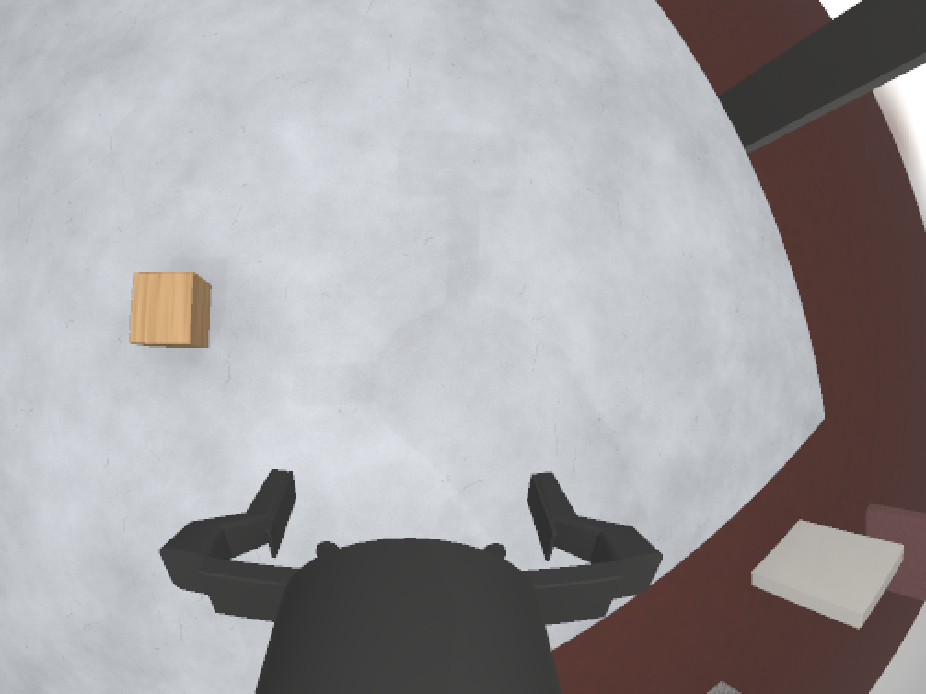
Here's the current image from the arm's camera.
Would a 4 inches advance of the TCP along its approach vector fall short of the block? Answer yes or no.
Answer:
No
Say the move that gets the fingers lined up with the block. I need it in inches.
Answer:
left by 4.0, up by 1.7
left or right of the gripper, point 57,424?
Answer:
left
Along the hand's own axes, what displacement gets it to point 10,297? I need it in inches.
Answer:
left by 8.8, up by 2.0, forward by 2.6
How far off is point 57,424 from whoever took this picture? I need it in inches.
Answer:
7.4
